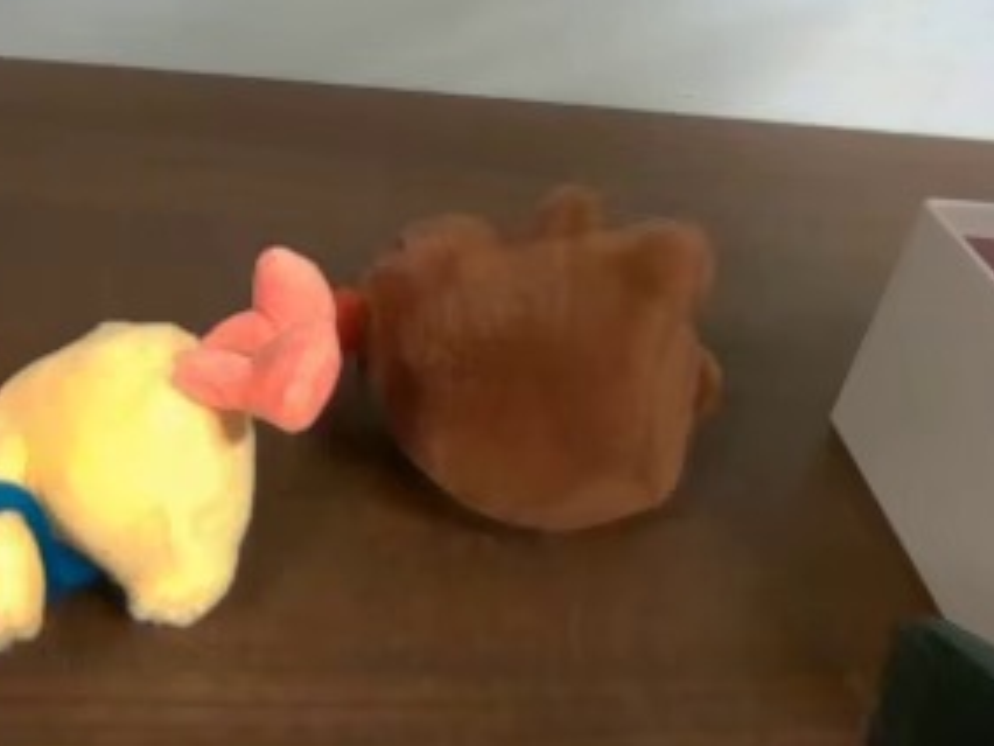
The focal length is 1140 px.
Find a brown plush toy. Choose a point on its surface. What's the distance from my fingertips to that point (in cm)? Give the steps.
Where the fingertips would meet: pixel (334, 686), depth ~ 9.5 cm
Brown plush toy: pixel (523, 334), depth ~ 32.8 cm
Forward = object depth - fingertip depth = 32.8 - 9.5 = 23.3 cm
Right of the fingertips ~ 5.2 cm
Down from the fingertips ~ -1.9 cm
Distance = sqrt(forward**2 + right**2 + down**2) = sqrt(23.3**2 + 5.2**2 + (-1.9)**2) = 23.9 cm
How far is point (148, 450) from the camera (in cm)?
28.6
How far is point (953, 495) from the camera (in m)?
0.337
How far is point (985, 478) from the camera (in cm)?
32.2
